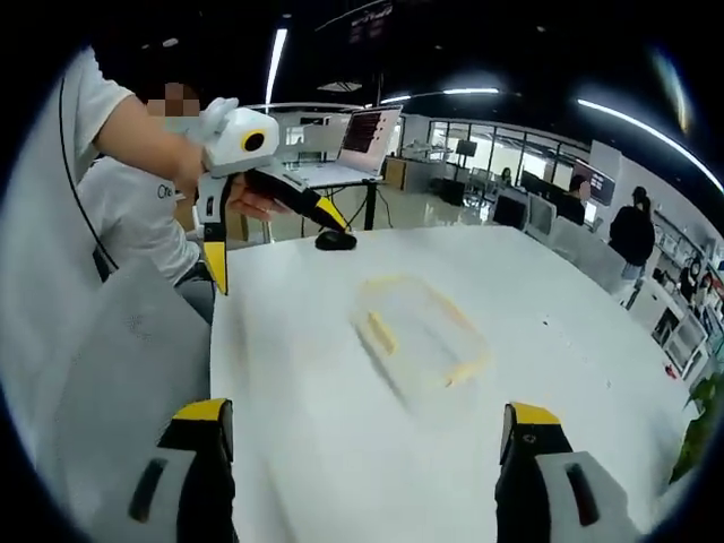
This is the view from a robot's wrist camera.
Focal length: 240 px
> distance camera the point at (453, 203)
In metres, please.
4.575
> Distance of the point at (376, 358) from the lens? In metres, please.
0.314
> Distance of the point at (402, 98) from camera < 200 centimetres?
No.
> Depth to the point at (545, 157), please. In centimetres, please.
337.2
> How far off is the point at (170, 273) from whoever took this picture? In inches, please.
21.7
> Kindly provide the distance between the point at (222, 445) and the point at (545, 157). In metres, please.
5.865
